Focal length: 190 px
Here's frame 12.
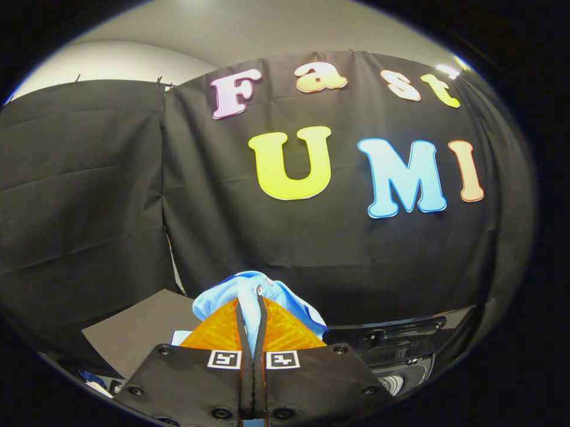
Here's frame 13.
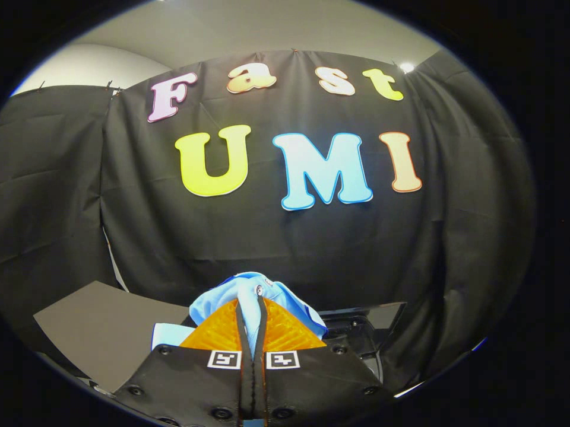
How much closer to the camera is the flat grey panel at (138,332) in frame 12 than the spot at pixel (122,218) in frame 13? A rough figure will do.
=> 43 centimetres
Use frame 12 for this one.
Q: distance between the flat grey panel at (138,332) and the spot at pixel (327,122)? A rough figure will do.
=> 95 centimetres
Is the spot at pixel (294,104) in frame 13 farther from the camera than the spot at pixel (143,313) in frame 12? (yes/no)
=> Yes
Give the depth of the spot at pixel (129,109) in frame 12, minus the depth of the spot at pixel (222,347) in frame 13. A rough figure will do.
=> 53 centimetres
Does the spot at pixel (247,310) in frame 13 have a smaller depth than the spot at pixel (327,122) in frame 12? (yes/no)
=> Yes
